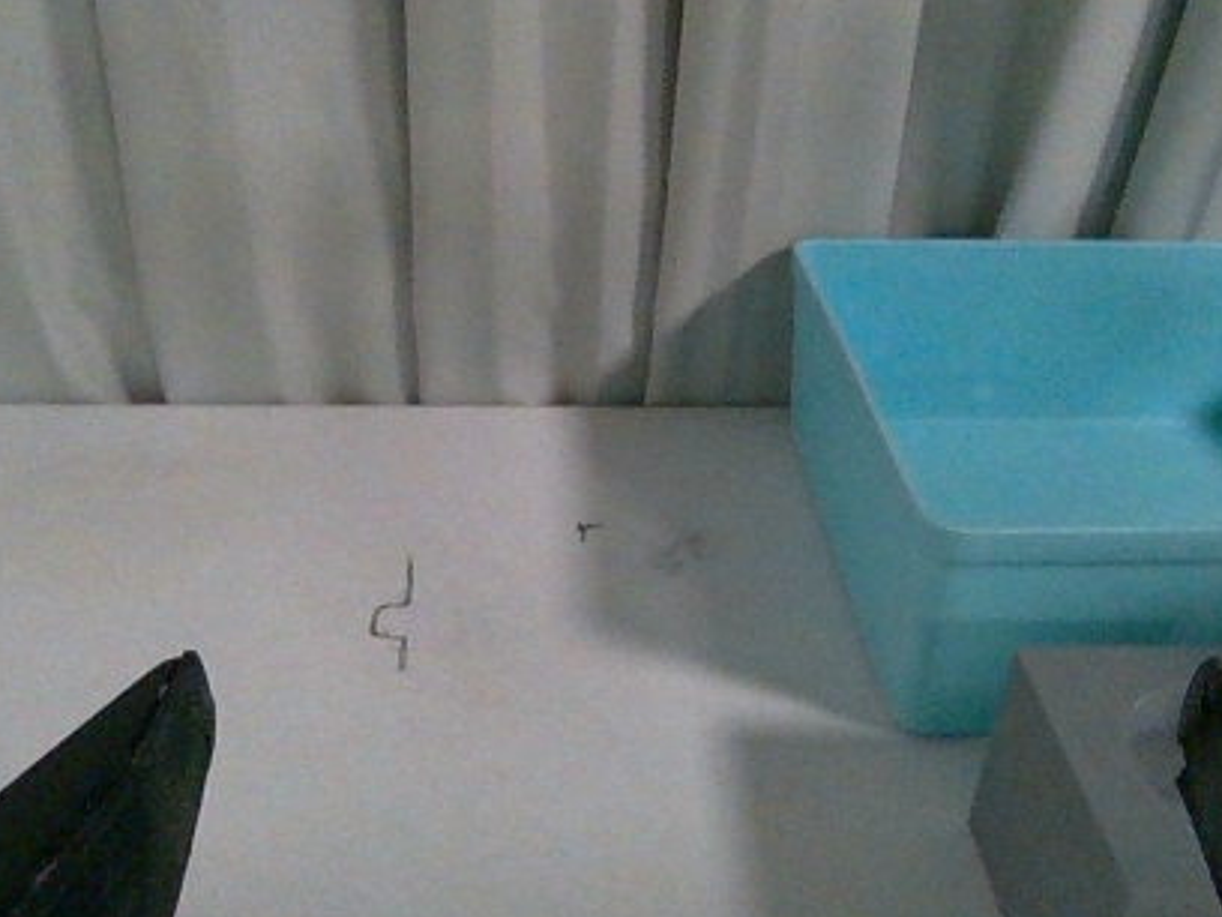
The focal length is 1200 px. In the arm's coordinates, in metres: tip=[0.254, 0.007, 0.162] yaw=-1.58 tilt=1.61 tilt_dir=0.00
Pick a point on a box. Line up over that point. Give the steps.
Box: at (1079, 822)
Where the gripper would land: below the picture
Gap right in the picture ≈ 0.137 m
Gap up in the picture ≈ 0.153 m
Picture right, in the arm's axes = (cos(yaw), sin(yaw)) = (cos(-1.58), sin(-1.58)) = (-0.009, -1.000)
Picture up, in the arm's axes = (-sin(yaw), cos(yaw)) = (1.000, -0.009)
Move = gap right × picture right + gap up × picture up = 0.137 × (-0.009, -1.000) + 0.153 × (1.000, -0.009) = (0.152, -0.138) m
New position = tip + move = (0.254, 0.007) + (0.152, -0.138) = (0.406, -0.131) m
Distance to move = √(0.152² + (-0.138)²) = 0.205 m
Lined up before moving (within 0.02 m)? 0.205 ≥ 0.02, so no
